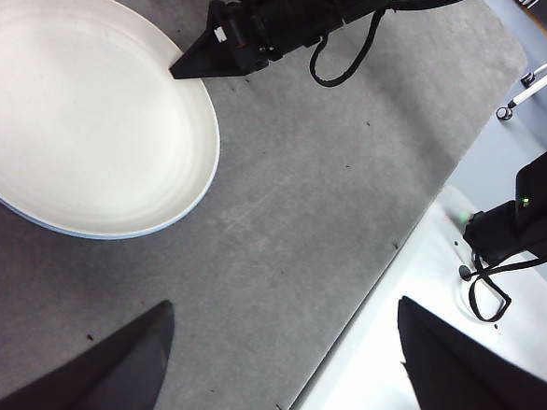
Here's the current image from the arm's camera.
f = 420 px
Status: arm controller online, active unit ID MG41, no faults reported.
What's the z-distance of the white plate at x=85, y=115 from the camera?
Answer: 32.9 cm
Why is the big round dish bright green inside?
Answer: The inside of the round dish is actually white, not green.
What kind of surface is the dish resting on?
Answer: A mottled grey tabletop
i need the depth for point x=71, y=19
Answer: 32.9 cm
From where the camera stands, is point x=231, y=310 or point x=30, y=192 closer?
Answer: point x=30, y=192
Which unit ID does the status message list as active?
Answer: MG41
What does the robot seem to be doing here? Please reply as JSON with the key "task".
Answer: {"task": "gripping or reaching for the rim of a round dish"}
